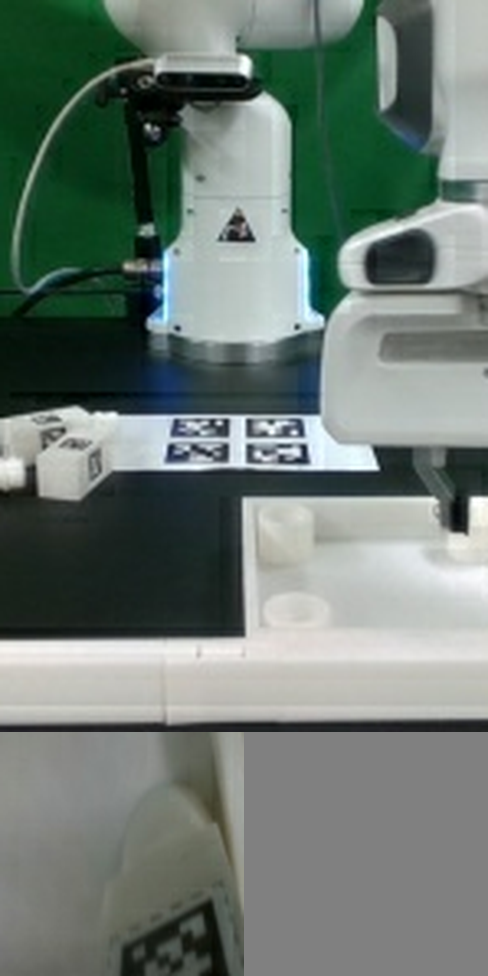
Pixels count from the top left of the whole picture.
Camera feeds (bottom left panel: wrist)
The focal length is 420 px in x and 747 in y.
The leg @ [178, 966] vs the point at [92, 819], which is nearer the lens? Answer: Should be the leg @ [178, 966].
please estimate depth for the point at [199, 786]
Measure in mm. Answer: Roughly 135 millimeters from the viewpoint.
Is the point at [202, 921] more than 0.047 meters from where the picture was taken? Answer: yes
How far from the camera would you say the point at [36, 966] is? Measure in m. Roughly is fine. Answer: About 0.15 meters from the camera.
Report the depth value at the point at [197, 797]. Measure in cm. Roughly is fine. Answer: The point at [197, 797] sits about 13 centimeters away.
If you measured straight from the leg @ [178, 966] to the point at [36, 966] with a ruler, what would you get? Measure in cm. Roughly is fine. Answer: Roughly 8 centimeters in a straight line.
